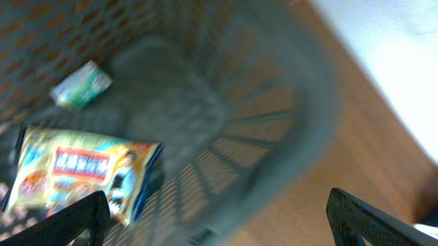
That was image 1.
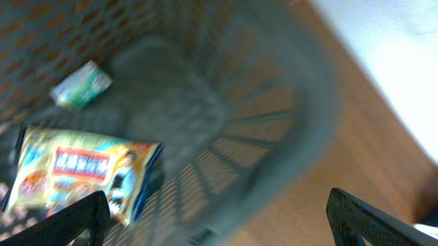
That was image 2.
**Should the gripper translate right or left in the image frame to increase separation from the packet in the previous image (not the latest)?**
Right

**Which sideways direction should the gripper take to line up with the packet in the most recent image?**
Left

